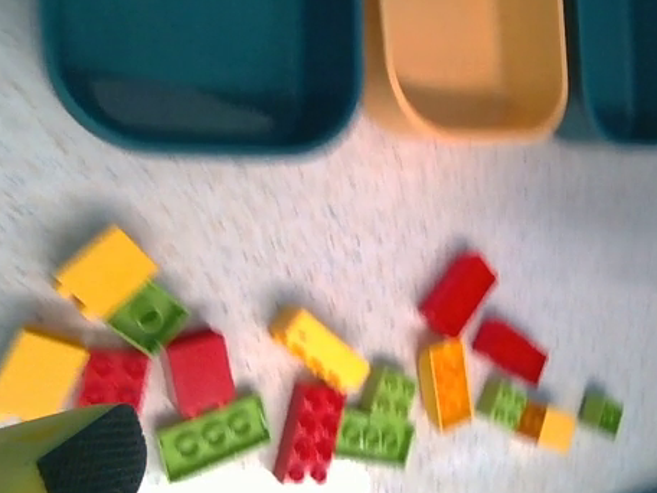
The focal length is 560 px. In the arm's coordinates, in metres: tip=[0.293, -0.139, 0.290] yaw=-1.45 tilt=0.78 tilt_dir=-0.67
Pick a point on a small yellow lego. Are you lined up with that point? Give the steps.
Small yellow lego: pixel (297, 330)
Going straight down, the gripper lands at: (140, 307)
Gap right in the picture ≈ 0.087 m
Gap up in the picture ≈ -0.018 m
Picture right, in the arm's axes = (cos(yaw), sin(yaw)) = (cos(-1.45), sin(-1.45)) = (0.121, -0.993)
Picture up, in the arm's axes = (-sin(yaw), cos(yaw)) = (0.993, 0.121)
Move = gap right * picture right + gap up * picture up = 0.087 * (0.121, -0.993) + (-0.018) * (0.993, 0.121) = (-0.007, -0.089) m
Target = tip + move = (0.293, -0.139) + (-0.007, -0.089) = (0.286, -0.228) m
Length of the move = sqrt((-0.007)^2 + (-0.089)^2) = 0.089 m
Lined up (within 0.02 m)? 0.089 >= 0.02, so no
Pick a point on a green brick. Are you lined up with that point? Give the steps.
Green brick: pixel (195, 444)
Going straight down, the gripper lands at: (140, 307)
Gap right in the picture ≈ 0.033 m
Gap up in the picture ≈ -0.084 m
Picture right, in the arm's axes = (cos(yaw), sin(yaw)) = (cos(-1.45), sin(-1.45)) = (0.121, -0.993)
Picture up, in the arm's axes = (-sin(yaw), cos(yaw)) = (0.993, 0.121)
Move = gap right * picture right + gap up * picture up = 0.033 * (0.121, -0.993) + (-0.084) * (0.993, 0.121) = (-0.079, -0.043) m
Target = tip + move = (0.293, -0.139) + (-0.079, -0.043) = (0.214, -0.182) m
Length of the move = sqrt((-0.079)^2 + (-0.043)^2) = 0.090 m
Lined up (within 0.02 m)? 0.090 >= 0.02, so no
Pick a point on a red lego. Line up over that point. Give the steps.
Red lego: pixel (467, 280)
Going straight down, the gripper lands at: (140, 307)
Gap right in the picture ≈ 0.230 m
Gap up in the picture ≈ 0.010 m
Picture right, in the arm's axes = (cos(yaw), sin(yaw)) = (cos(-1.45), sin(-1.45)) = (0.121, -0.993)
Picture up, in the arm's axes = (-sin(yaw), cos(yaw)) = (0.993, 0.121)
Move = gap right * picture right + gap up * picture up = 0.230 * (0.121, -0.993) + 0.010 * (0.993, 0.121) = (0.038, -0.227) m
Target = tip + move = (0.293, -0.139) + (0.038, -0.227) = (0.331, -0.366) m
Length of the move = sqrt(0.038^2 + (-0.227)^2) = 0.230 m
Lined up already (within 0.02 m)? 0.230 >= 0.02, so no
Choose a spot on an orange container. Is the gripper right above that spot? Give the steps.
Orange container: pixel (464, 19)
Going straight down, the gripper lands at: (140, 307)
Gap right in the picture ≈ 0.237 m
Gap up in the picture ≈ 0.221 m
Picture right, in the arm's axes = (cos(yaw), sin(yaw)) = (cos(-1.45), sin(-1.45)) = (0.121, -0.993)
Picture up, in the arm's axes = (-sin(yaw), cos(yaw)) = (0.993, 0.121)
Move = gap right * picture right + gap up * picture up = 0.237 * (0.121, -0.993) + 0.221 * (0.993, 0.121) = (0.248, -0.209) m
Target = tip + move = (0.293, -0.139) + (0.248, -0.209) = (0.541, -0.348) m
Length of the move = sqrt(0.248^2 + (-0.209)^2) = 0.324 m
Lined up (within 0.02 m)? 0.324 >= 0.02, so no
